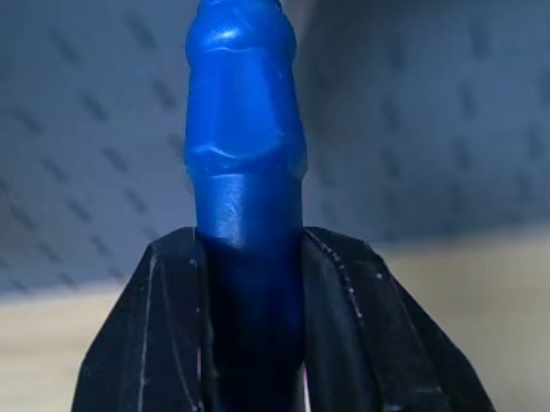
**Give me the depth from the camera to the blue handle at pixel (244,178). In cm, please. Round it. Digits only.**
9

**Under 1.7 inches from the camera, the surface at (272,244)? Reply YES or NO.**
NO

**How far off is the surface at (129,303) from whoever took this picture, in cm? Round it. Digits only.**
8

